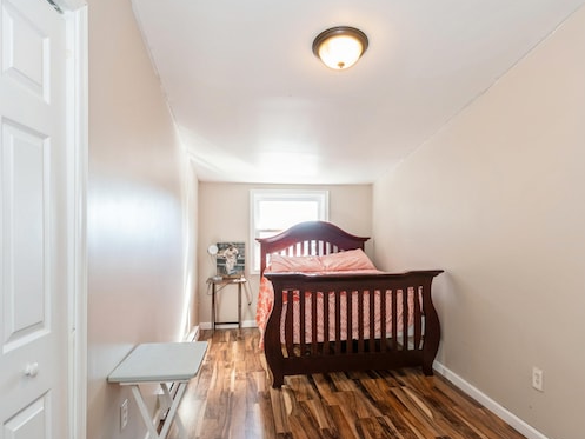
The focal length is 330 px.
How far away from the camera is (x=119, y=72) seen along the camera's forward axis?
60.9 inches

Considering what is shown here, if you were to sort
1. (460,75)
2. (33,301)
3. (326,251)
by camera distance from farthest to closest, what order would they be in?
(326,251), (460,75), (33,301)

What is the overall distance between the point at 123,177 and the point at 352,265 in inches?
123

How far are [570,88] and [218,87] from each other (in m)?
2.13

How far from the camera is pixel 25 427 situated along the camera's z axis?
3.01 feet

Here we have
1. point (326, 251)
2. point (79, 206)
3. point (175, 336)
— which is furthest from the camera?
point (326, 251)

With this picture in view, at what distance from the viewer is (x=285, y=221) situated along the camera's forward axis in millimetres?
4790

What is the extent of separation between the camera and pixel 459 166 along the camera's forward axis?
2664 millimetres

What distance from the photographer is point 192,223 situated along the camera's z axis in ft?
13.1

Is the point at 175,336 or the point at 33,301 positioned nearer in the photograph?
the point at 33,301

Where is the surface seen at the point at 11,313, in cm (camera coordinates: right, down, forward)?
(-73, 25, 88)

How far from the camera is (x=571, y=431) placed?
1.66 m

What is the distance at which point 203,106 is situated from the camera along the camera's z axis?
264 cm

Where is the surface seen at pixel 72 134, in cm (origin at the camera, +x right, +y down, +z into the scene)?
(-74, -28, 113)

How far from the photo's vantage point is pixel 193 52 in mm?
2048

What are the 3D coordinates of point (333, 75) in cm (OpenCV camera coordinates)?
(28, -98, 227)

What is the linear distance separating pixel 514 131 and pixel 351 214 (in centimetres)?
290

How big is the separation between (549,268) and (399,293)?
4.18 feet

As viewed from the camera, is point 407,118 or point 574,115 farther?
point 407,118

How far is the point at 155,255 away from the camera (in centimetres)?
218

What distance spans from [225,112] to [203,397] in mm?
2229

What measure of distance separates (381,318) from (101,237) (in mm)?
2247

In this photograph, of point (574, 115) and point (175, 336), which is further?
point (175, 336)
